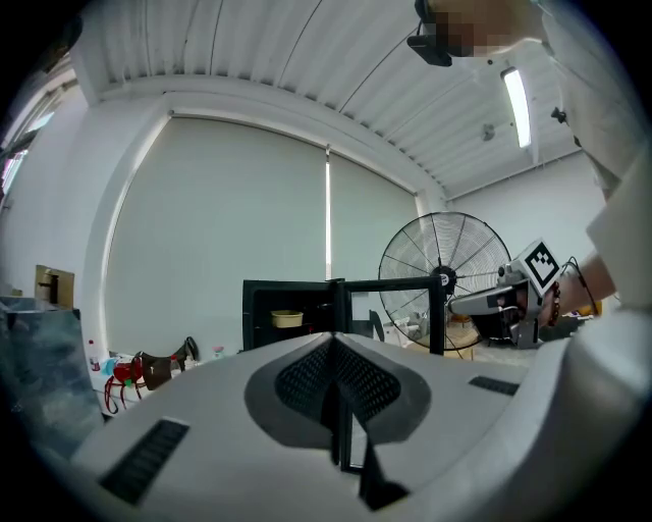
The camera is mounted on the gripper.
Question: What's the front-to-back distance from the surface at (259,333) to the surface at (422,214), relative to the camera? Give it in m. Format: JSON
Answer: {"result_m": 1.80}

Question: What's the front-to-back distance from the surface at (291,174) to the surface at (413,144), relative to the camera? Give it in m. Format: JSON
Answer: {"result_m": 0.44}

Question: What's the front-to-back distance from the surface at (291,147) to the surface at (458,161), relative to the camera? Give it in m. Format: JSON
Answer: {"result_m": 0.49}

Question: Judge whether the surface at (315,232) lies more than 0.9 m away from the camera. Format: JSON
Answer: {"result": true}

Question: The surface at (458,161) to the surface at (291,147), how far? Give it in m. Format: JSON
Answer: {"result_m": 2.65}

